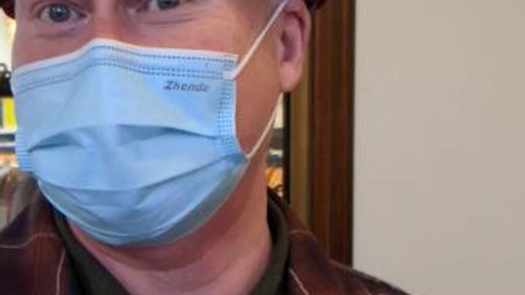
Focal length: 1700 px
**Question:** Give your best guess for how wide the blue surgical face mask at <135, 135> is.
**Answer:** 17.1 cm wide.

